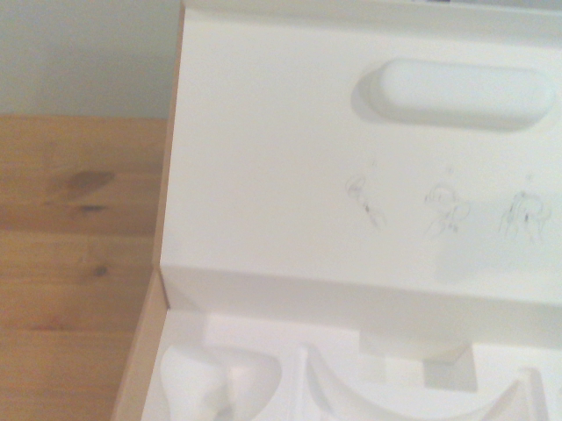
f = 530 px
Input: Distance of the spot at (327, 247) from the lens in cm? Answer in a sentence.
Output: It's about 38.2 cm away.
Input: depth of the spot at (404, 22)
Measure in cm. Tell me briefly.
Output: 38.4 cm.
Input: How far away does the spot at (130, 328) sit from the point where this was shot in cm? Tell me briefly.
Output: Looks like 49.0 cm.
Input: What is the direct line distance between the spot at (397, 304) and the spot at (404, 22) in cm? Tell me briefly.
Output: roughly 20.5 cm
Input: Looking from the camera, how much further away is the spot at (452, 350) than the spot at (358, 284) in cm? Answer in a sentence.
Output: It's 5.7 cm farther away.
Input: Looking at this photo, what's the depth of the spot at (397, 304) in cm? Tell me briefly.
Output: Depth: 39.2 cm.
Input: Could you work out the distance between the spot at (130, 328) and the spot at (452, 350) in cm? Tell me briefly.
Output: About 28.3 cm.
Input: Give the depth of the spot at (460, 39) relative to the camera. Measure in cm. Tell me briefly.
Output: Roughly 38.6 cm from the viewpoint.
